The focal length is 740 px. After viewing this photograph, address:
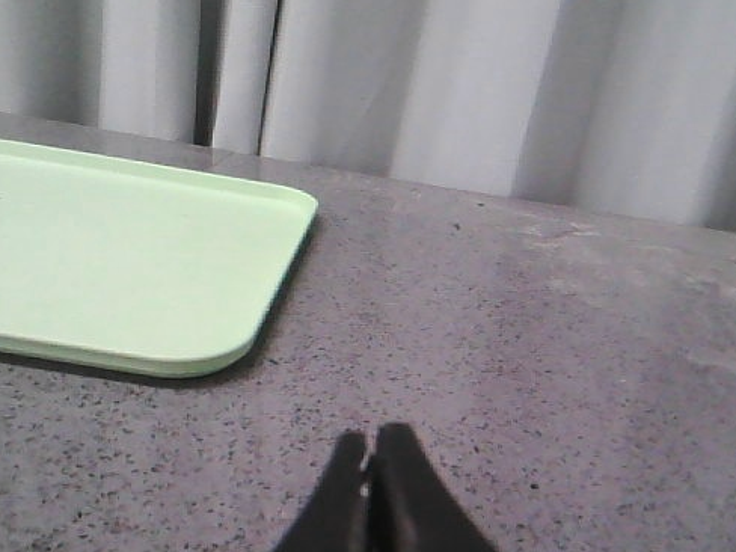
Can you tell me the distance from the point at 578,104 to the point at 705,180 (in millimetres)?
127

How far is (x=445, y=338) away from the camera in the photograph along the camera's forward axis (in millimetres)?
376

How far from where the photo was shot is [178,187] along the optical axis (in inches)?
21.18

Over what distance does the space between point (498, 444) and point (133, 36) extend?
20.40 inches

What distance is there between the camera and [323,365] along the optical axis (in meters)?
0.333

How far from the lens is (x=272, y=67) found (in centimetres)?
64.0

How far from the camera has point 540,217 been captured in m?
0.609

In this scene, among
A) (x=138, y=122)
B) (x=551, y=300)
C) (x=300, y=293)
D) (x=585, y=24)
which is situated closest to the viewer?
(x=300, y=293)

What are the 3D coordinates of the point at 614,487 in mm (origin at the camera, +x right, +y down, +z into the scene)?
(92, 79, 279)

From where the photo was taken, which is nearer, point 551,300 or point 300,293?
point 300,293

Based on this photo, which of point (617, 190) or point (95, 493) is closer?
point (95, 493)

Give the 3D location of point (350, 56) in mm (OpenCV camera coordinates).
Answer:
(-15, -184, 625)

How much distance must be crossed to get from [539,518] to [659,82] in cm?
46.2

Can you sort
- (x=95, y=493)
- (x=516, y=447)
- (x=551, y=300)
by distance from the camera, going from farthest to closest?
(x=551, y=300)
(x=516, y=447)
(x=95, y=493)

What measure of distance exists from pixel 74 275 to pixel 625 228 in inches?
17.07

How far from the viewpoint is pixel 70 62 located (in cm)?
68.3

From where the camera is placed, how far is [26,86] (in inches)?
26.86

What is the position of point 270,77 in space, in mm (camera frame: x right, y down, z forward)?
(-84, -171, 645)

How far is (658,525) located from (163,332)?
0.218 m

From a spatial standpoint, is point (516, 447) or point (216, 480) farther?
point (516, 447)

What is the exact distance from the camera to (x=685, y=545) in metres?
0.256

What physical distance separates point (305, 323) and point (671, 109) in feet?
1.338

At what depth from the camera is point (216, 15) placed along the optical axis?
642 millimetres
